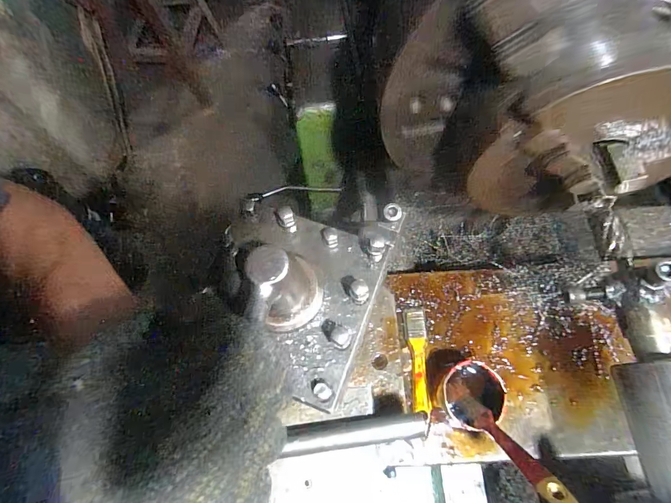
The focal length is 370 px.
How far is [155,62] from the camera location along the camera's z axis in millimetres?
1605

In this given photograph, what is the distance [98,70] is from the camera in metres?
1.376

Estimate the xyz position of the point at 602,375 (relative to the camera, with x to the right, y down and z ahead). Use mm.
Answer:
(296, 138, 408)

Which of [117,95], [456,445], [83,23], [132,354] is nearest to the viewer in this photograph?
[132,354]

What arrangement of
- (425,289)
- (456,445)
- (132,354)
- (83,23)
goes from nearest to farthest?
1. (132,354)
2. (456,445)
3. (425,289)
4. (83,23)

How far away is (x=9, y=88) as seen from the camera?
1.142 meters

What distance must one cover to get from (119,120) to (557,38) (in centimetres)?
162.2

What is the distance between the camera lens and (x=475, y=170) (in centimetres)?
37.7

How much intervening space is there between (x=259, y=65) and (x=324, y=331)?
181.0 centimetres

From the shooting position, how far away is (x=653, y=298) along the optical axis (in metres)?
0.295

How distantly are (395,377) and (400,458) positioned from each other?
0.081m

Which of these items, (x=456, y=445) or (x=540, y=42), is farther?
(x=456, y=445)

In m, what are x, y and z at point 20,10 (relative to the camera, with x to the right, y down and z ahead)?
(-0.977, -0.747, 1.136)

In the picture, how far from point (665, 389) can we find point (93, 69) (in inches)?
69.29

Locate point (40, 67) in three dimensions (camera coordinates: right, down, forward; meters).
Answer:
(-0.988, -0.618, 1.227)

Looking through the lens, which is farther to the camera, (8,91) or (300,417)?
(8,91)

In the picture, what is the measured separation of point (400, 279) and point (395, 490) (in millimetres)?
240

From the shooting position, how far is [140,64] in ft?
5.173

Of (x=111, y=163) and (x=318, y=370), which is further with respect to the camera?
(x=111, y=163)

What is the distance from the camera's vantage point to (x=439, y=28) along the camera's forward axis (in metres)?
0.326

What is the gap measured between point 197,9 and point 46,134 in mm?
842

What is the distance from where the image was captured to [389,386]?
0.402 meters

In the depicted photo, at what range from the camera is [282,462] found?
0.335 meters
